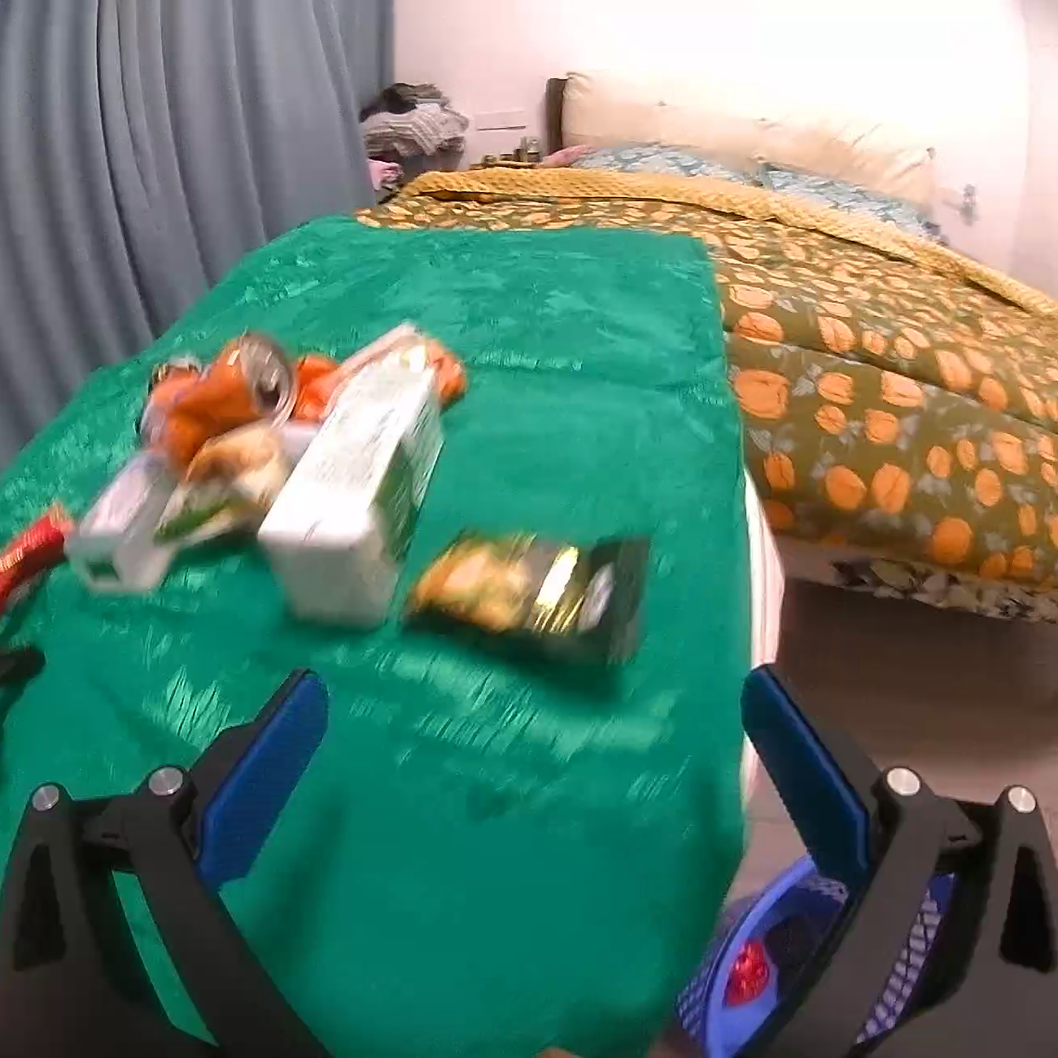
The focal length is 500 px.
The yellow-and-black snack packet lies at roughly 16.4 cm from the camera.
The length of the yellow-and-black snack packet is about 7.6 cm.
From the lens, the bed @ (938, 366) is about 36.2 cm away.
